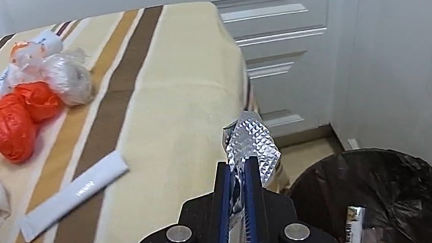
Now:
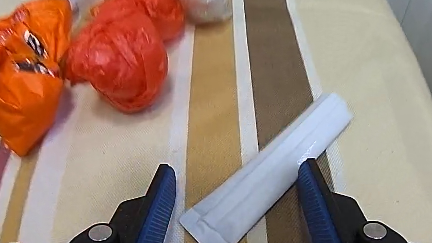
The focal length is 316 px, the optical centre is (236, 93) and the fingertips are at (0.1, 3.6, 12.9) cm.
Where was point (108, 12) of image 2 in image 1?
[1, 104]
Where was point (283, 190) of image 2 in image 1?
[68, 209]
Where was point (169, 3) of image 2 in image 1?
[46, 94]
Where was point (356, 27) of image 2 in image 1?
[181, 98]
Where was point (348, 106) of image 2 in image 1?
[126, 160]
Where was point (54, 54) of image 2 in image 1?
out of view
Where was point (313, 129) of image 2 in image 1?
[96, 175]
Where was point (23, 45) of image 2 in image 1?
out of view
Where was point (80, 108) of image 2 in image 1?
out of view
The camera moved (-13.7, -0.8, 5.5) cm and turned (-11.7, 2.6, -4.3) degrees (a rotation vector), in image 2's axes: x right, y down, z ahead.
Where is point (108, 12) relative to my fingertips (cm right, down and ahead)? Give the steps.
Match in image 1: (1, 104)
Lens distortion: too large to triangulate
Estimated depth ~ 13.5 cm
Right of the camera ~ -5.9 cm
Down from the camera ~ -3.7 cm
From the fingertips = (right, down, depth) - fingertips = (-5.9, -3.7, 13.5) - (0.1, 3.6, 12.9) = (-6.0, -7.3, 0.6) cm
Between the fingers? no
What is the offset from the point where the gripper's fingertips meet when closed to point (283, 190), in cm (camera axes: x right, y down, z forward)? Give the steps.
Match in image 1: (68, 209)
Lens distortion: too large to triangulate
Estimated depth ~ 12.1 cm
Right of the camera ~ 1.9 cm
Down from the camera ~ 3.9 cm
From the fingertips = (right, down, depth) - fingertips = (1.9, 3.9, 12.1) - (0.1, 3.6, 12.9) = (1.8, 0.3, -0.8) cm
Between the fingers? yes
